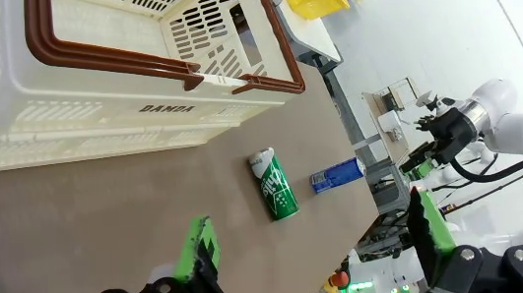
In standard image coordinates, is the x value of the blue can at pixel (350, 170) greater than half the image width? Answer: yes
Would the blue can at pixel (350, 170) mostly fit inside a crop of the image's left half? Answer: no
